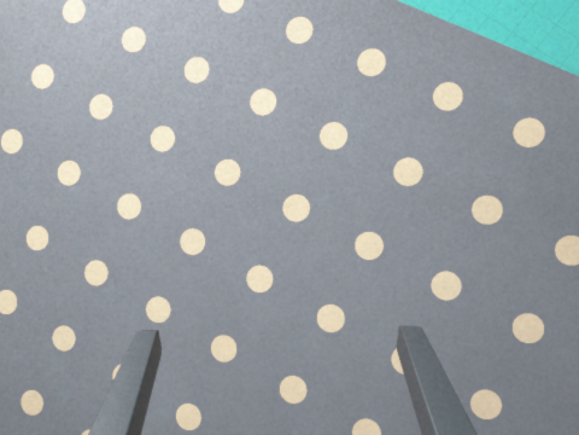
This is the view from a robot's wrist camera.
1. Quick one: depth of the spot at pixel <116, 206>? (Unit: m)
0.205
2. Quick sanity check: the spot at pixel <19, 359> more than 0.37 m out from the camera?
no
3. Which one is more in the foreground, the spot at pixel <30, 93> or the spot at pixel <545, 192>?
spot at pixel <545, 192>
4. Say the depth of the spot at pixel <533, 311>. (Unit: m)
0.181
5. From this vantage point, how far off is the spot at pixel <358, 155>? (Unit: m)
0.191
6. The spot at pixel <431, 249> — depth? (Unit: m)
0.186
